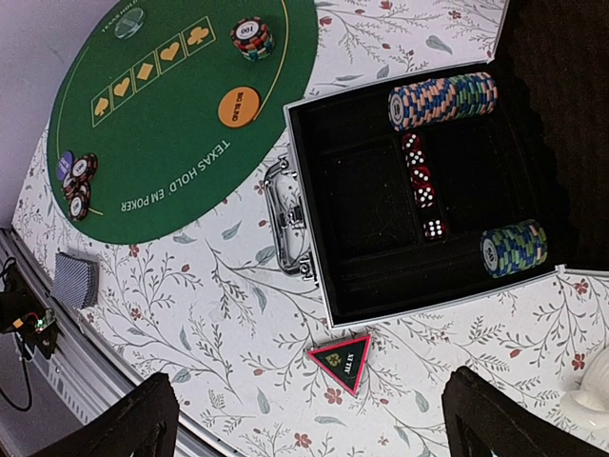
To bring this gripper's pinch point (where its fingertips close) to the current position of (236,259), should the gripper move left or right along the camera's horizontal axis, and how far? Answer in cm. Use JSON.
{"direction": "left", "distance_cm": 7.0}

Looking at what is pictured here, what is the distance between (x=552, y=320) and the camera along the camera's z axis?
0.236 m

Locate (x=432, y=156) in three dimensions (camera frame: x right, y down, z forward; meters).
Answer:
(0.114, -0.063, 0.273)

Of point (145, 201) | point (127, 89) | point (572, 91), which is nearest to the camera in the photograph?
point (572, 91)

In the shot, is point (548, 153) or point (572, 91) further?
point (548, 153)

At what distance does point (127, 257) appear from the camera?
35.3 centimetres

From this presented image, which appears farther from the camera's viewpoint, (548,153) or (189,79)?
(189,79)

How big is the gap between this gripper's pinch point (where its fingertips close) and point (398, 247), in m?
0.200

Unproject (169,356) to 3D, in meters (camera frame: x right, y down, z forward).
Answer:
(-0.154, 0.146, 0.325)

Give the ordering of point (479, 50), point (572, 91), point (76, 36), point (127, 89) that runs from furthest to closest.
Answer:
point (76, 36) → point (127, 89) → point (479, 50) → point (572, 91)

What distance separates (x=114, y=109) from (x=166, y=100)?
0.100m

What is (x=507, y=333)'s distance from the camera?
24.7 cm

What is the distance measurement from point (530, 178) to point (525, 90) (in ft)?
0.254

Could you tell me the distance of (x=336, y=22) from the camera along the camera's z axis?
32.0 cm

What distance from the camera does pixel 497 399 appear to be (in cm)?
6.7

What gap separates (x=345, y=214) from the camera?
28.9 centimetres

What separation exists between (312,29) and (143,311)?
0.380m

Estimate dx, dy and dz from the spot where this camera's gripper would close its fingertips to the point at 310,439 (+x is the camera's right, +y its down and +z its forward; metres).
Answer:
(0.003, 0.161, 0.185)

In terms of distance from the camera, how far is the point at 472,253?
25.7 centimetres

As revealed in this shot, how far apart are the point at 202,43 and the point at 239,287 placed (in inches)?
12.12

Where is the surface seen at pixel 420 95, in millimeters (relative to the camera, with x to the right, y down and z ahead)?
(96, -110, 247)

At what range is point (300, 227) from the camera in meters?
0.295

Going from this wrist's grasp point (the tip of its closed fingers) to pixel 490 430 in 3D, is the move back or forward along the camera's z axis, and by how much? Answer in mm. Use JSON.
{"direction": "back", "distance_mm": 27}

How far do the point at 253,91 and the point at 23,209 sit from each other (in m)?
0.484

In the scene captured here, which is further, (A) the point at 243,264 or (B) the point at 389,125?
(A) the point at 243,264

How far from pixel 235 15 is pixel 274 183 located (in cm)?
24.2

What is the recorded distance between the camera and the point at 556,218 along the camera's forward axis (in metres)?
0.208
